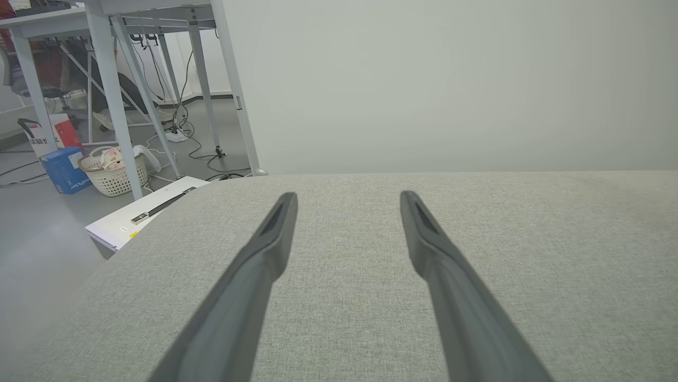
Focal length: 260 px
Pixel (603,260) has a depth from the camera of 23 centimetres.
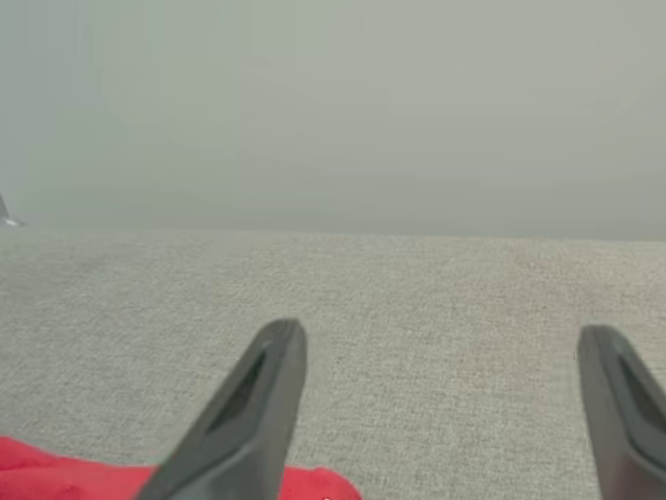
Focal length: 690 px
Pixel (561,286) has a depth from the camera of 36 centimetres.
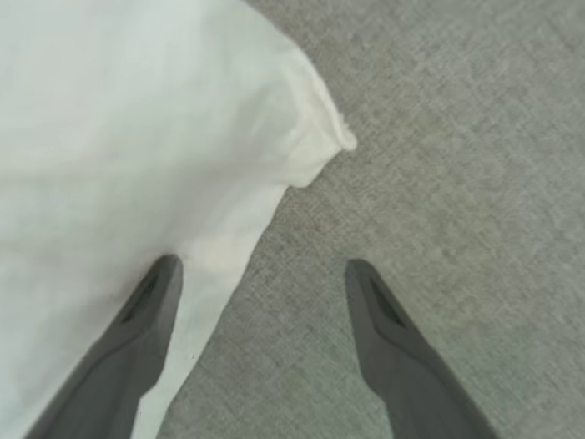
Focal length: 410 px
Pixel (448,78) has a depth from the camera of 10 centimetres.
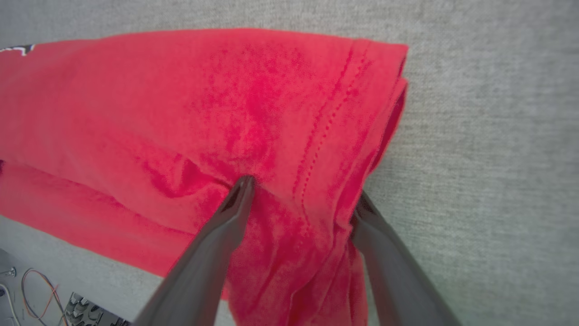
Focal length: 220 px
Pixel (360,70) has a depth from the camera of 8 centimetres.
